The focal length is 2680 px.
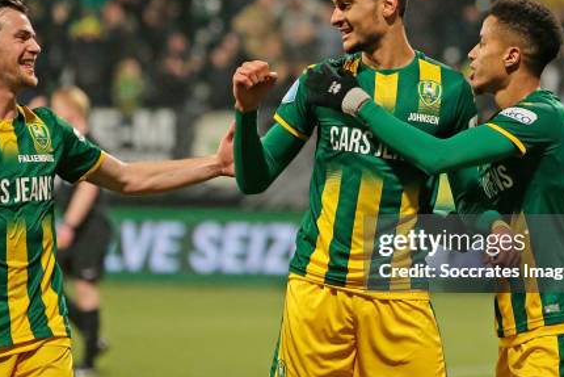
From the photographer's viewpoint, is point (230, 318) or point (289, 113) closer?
point (289, 113)

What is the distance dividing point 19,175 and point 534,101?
1946 mm

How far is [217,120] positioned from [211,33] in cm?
532

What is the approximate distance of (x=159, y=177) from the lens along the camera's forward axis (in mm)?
11142

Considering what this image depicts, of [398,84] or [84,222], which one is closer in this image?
[398,84]

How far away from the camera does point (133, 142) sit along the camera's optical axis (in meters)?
32.4

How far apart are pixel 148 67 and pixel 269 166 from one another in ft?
84.5

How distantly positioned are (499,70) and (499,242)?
680 mm

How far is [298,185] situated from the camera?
106 feet

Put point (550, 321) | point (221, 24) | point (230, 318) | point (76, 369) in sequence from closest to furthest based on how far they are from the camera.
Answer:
1. point (550, 321)
2. point (76, 369)
3. point (230, 318)
4. point (221, 24)

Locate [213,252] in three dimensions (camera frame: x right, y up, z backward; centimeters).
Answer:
(-85, -79, -3311)

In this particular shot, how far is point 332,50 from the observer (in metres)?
34.7

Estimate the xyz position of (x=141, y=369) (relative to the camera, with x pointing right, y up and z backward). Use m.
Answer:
(-1.13, -1.46, -21.56)

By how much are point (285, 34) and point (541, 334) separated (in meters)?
25.7

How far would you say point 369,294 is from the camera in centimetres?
1064

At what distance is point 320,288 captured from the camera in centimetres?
1075

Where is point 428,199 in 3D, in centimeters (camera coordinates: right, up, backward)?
(60, -4, -1094)

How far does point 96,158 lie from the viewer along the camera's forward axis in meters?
10.8

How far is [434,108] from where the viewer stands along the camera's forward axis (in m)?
10.8

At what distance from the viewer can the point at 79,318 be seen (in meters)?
20.6

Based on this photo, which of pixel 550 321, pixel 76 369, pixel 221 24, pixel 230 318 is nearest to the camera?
pixel 550 321

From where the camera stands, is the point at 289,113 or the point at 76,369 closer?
the point at 289,113

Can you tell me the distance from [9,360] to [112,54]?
2642 centimetres
